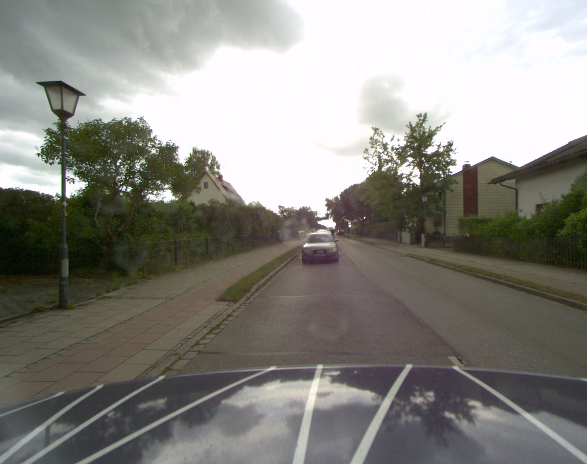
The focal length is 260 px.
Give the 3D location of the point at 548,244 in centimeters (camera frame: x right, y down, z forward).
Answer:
(905, 44, 842)

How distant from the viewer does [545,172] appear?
1343 cm

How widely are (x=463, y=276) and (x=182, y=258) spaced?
10.3 m

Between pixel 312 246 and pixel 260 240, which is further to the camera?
pixel 260 240

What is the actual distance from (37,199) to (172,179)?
4.61 meters

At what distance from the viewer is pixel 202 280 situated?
28.1 feet

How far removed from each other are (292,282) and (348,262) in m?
5.33

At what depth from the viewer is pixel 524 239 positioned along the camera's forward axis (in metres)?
9.41

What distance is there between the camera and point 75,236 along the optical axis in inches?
325

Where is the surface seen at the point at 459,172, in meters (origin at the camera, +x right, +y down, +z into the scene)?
(17.03, -6.06, 25.20)

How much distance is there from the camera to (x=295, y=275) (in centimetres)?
988

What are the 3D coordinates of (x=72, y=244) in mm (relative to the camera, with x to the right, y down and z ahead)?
(-6244, 363, 8266)

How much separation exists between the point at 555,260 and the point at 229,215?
644 inches

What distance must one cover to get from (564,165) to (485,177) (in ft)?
47.1

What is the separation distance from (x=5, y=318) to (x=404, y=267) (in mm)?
11251

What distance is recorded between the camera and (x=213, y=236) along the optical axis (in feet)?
47.9

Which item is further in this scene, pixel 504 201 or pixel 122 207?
pixel 504 201

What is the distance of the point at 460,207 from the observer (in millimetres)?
25581

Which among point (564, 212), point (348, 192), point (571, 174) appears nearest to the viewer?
point (564, 212)

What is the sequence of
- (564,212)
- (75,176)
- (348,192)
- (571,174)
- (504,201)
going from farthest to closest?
(348,192), (504,201), (571,174), (564,212), (75,176)

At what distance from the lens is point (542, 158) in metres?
15.6

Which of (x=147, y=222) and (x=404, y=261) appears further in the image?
(x=404, y=261)

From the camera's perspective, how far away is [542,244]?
8.66 m
